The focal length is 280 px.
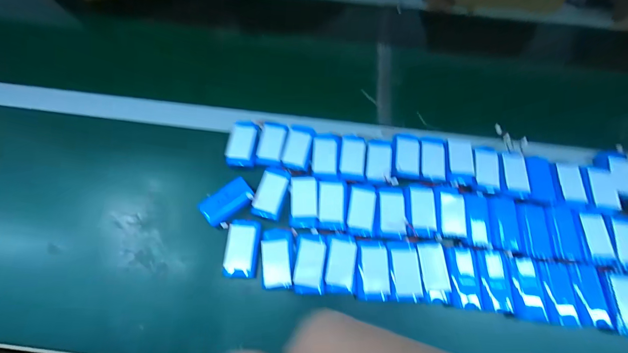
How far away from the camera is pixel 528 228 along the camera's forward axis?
14.14 inches

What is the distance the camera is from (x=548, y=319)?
1.060ft

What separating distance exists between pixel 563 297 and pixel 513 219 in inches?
3.93

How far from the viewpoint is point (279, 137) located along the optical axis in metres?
0.39

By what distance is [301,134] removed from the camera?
1.296 feet

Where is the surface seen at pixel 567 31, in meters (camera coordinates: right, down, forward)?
(0.599, -0.342, 0.662)

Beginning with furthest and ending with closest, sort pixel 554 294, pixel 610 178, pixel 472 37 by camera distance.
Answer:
pixel 472 37 > pixel 610 178 > pixel 554 294

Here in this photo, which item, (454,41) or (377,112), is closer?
(377,112)

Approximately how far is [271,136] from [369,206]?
166 millimetres

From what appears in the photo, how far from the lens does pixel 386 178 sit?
0.36 metres

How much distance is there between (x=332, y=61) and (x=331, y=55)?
1.2 centimetres

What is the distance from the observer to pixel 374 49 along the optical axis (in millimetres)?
496

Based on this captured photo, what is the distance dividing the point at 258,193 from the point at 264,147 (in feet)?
0.22

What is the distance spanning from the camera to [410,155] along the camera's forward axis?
38.8cm

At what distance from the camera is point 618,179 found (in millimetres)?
379

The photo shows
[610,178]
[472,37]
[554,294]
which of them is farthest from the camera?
[472,37]

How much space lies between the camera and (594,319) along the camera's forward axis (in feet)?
1.07

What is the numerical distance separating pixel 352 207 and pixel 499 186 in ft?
0.66

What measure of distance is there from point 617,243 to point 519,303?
15.3cm

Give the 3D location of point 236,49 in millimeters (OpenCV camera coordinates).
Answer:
(-172, -282, 619)

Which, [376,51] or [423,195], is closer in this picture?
[423,195]

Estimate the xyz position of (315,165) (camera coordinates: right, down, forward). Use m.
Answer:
(0.002, -0.015, 0.380)

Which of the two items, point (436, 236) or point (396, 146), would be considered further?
point (396, 146)
